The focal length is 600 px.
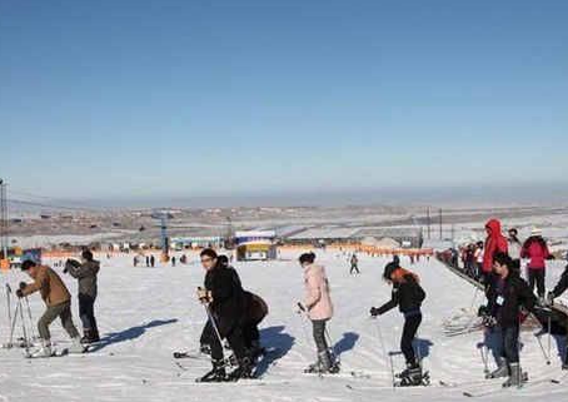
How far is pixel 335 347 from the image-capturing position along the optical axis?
390 inches

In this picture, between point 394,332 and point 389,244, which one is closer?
point 394,332

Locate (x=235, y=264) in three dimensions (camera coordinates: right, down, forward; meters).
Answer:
(-3.17, 4.23, 39.67)

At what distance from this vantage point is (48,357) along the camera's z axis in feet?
28.9

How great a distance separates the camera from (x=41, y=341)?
8.92 meters

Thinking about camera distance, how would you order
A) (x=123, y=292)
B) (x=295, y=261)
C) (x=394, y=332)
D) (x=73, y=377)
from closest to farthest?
(x=73, y=377) < (x=394, y=332) < (x=123, y=292) < (x=295, y=261)

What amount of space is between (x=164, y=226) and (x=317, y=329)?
49888 mm

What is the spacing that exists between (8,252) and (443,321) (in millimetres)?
44547

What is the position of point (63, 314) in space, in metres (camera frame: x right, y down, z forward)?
(-3.24, 1.68, 8.91)

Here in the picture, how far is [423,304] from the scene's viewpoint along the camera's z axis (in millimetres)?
15048

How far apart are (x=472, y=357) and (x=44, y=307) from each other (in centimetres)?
1106

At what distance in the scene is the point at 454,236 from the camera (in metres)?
67.9

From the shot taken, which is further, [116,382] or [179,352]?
[179,352]

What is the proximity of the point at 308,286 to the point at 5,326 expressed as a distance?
7.51 metres

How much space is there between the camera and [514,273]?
21.8 feet

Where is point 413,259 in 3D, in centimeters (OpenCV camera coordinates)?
(851, 387, 3901)

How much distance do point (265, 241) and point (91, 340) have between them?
130 feet

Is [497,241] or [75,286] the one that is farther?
[75,286]

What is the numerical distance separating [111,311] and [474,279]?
428 inches

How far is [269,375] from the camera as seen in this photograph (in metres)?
7.88

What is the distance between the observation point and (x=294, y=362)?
8.82 metres

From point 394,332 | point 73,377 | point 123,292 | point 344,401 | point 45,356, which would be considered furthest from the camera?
point 123,292

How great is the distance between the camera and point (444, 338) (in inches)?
413
